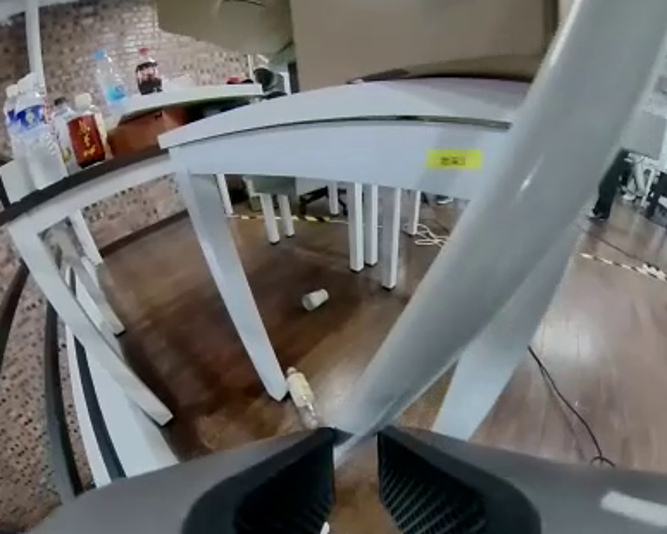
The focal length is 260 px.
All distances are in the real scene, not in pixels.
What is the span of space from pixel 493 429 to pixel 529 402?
17.8cm

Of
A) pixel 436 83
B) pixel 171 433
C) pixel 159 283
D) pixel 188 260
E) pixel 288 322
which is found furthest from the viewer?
pixel 188 260

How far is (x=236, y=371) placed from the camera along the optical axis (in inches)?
34.61

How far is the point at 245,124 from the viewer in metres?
0.255

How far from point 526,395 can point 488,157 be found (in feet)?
2.911

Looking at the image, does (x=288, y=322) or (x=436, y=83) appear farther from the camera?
(x=288, y=322)

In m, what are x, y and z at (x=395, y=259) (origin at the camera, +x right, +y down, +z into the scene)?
(0.281, -0.039, 1.164)

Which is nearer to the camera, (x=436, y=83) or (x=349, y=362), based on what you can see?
(x=436, y=83)

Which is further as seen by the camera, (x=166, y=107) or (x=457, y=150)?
(x=166, y=107)

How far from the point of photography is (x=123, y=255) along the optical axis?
78.93 inches

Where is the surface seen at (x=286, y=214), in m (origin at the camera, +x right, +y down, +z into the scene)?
(-0.323, -0.369, 1.810)

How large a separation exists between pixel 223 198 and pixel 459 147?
257.6 cm

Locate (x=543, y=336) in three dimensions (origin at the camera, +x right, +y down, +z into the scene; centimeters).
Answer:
(86.8, 26.6, 85.9)

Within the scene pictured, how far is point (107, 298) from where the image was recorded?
1420 mm

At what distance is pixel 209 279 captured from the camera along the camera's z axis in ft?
4.799

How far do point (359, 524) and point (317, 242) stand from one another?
5.044 feet

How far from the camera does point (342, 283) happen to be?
1.305m

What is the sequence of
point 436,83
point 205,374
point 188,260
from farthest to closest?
point 188,260 > point 205,374 > point 436,83

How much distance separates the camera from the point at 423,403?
2.299 feet

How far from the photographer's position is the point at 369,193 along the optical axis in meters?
1.245

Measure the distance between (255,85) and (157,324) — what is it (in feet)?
3.730

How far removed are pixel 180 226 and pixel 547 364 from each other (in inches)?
116.18

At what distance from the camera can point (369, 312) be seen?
43.24 inches
